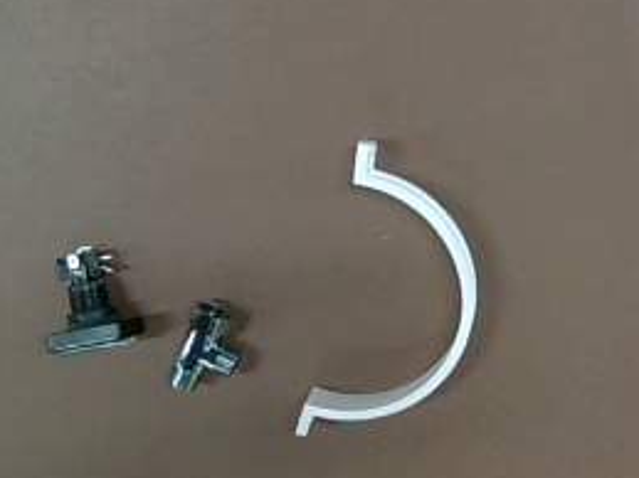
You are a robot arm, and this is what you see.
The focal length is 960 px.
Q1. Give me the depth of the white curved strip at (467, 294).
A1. 23.3 inches

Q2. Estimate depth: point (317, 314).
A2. 24.7 inches

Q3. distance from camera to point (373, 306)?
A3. 24.3 inches

